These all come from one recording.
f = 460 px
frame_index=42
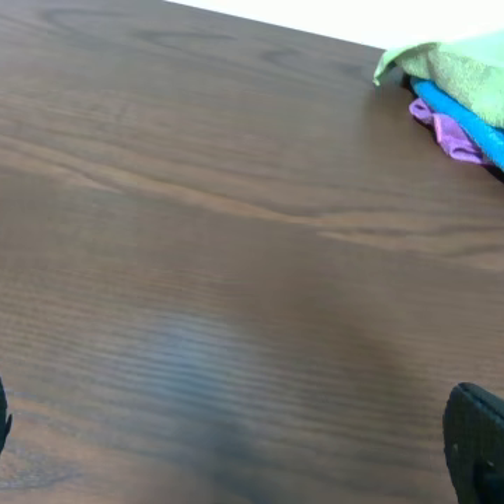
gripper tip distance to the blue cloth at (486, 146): 15.7 in.
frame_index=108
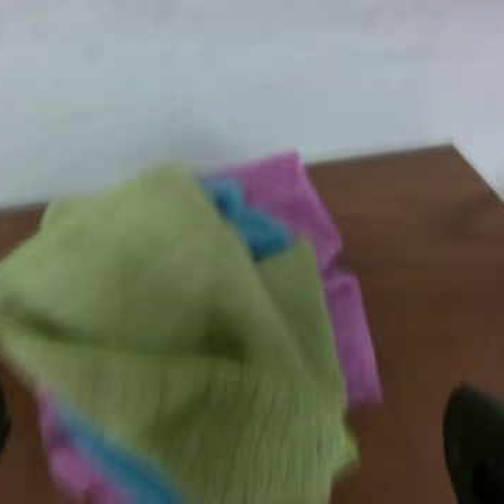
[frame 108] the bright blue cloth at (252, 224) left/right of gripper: Right.
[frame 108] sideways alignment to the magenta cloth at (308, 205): 2.4 in right.
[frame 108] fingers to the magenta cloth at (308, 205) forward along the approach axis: 9.8 in.
